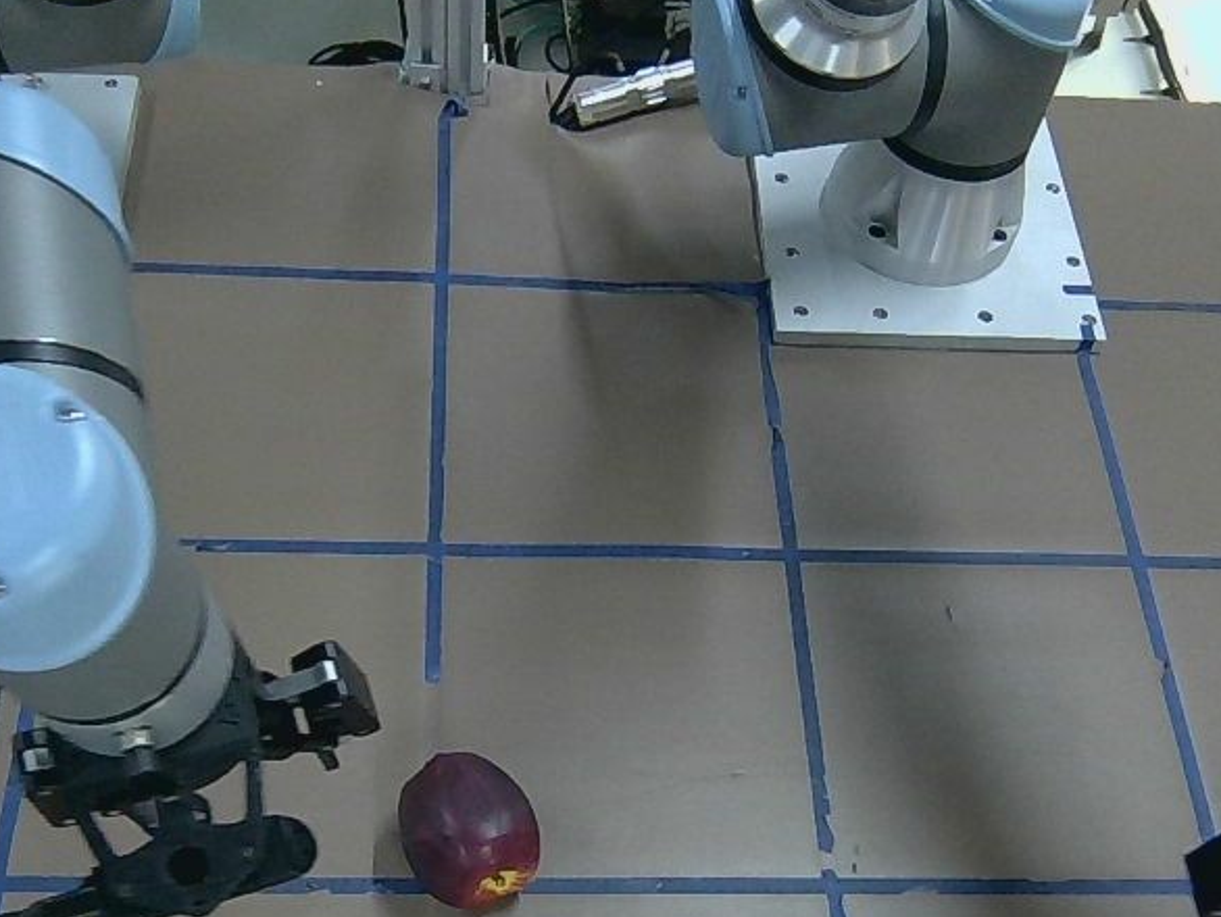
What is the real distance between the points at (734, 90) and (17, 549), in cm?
69.1
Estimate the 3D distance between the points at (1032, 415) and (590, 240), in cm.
35.5
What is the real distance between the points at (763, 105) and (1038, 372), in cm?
31.1
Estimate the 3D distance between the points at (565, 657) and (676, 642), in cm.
7.3
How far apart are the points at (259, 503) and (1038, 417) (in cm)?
56.0
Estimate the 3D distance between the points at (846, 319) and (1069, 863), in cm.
43.8
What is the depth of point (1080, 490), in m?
1.026
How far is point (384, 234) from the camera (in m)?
1.105
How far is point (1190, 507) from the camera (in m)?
1.021
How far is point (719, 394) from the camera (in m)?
1.048
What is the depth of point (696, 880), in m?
0.862
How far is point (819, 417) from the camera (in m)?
1.041
